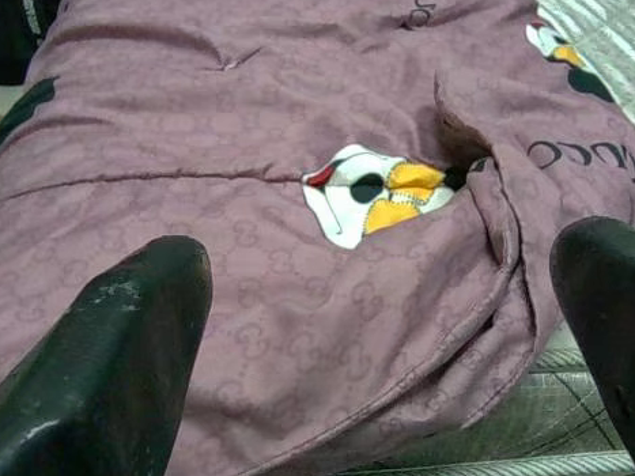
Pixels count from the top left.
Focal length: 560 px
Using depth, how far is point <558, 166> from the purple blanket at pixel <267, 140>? Approximately 18.4 cm.
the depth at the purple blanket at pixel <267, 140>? Approximately 36.6 cm.
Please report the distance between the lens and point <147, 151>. Approximately 35.3 cm.
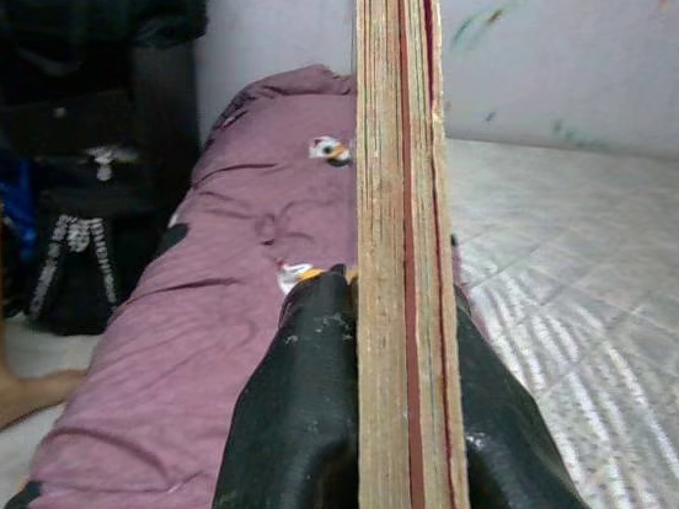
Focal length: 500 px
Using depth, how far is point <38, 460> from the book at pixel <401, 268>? Approximately 55.9 cm.
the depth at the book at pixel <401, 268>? Approximately 6.7 cm.
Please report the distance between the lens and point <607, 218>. Approximately 102.9 cm.
